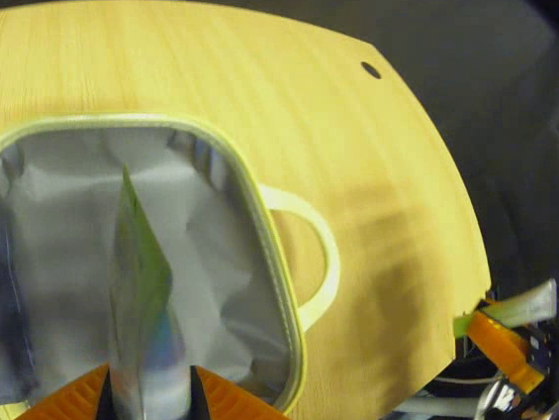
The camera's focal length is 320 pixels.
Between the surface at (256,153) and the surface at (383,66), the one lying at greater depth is the surface at (383,66).
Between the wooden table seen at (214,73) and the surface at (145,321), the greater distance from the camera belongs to the wooden table seen at (214,73).
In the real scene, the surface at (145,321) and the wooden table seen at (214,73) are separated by 15.5 inches, point to point.
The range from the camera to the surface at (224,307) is 10.7 inches.
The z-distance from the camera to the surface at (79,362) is 7.4 inches.
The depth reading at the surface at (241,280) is 10.8 inches.
